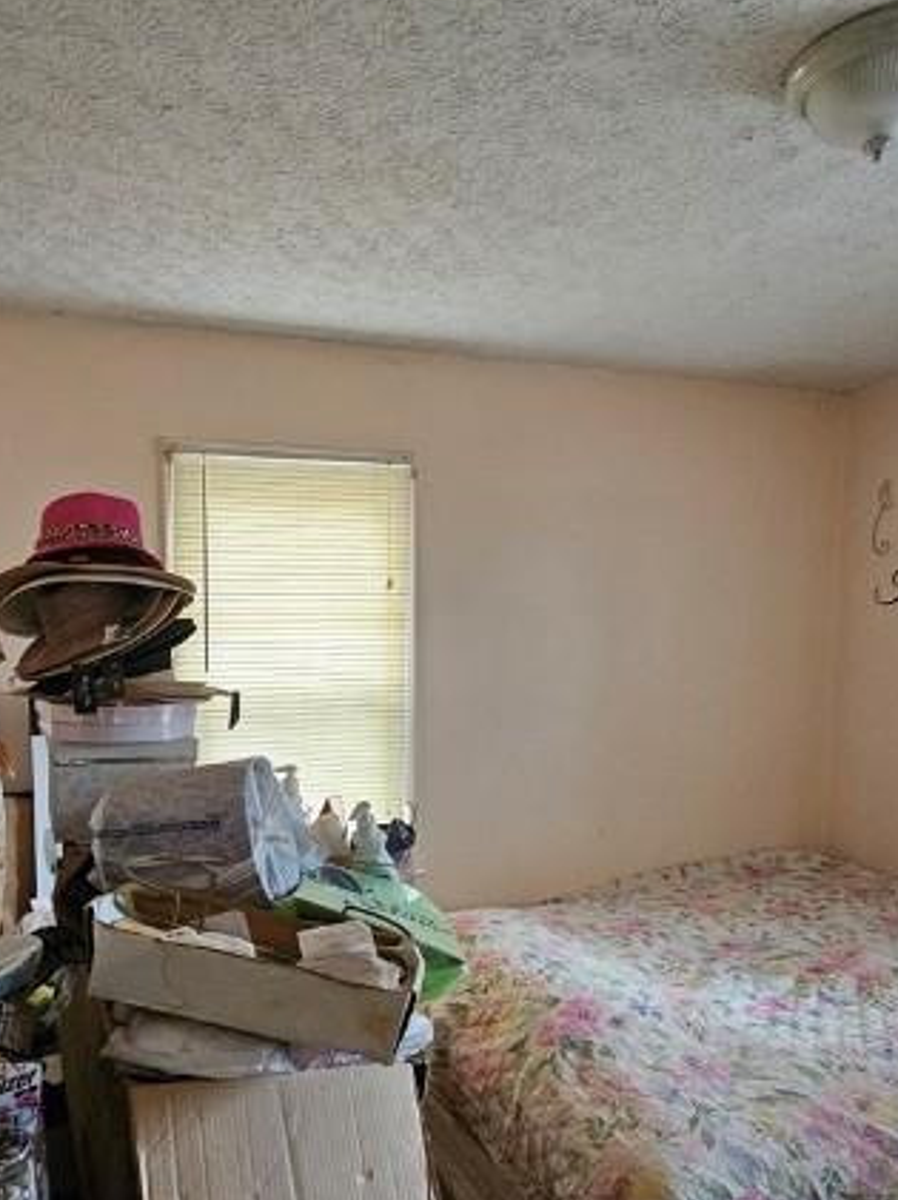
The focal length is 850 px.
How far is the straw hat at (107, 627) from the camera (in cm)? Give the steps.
Edges: (0, 622), (194, 588)
Actual size ≈ 34.2 cm
Size in the image = √((194 − 0)² + (622 − 588)²) = 197 px
Depth = focal length × actual size / size in the image = 850 × 34.2 / 197 = 147.6 cm
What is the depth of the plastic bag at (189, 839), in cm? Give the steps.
Edges: (90, 830), (309, 830)
Actual size ≈ 28.0 cm
Size in the image = 309 − 90 = 219 px
Depth = focal length × actual size / size in the image = 850 × 28.0 / 219 = 108.7 cm
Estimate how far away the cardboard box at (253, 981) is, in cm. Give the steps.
Edges: (92, 956), (413, 1015)
Actual size ≈ 34.8 cm
Size in the image = √((413 − 92)² + (1015 − 956)²) = 326 px
Depth = focal length × actual size / size in the image = 850 × 34.8 / 326 = 90.7 cm
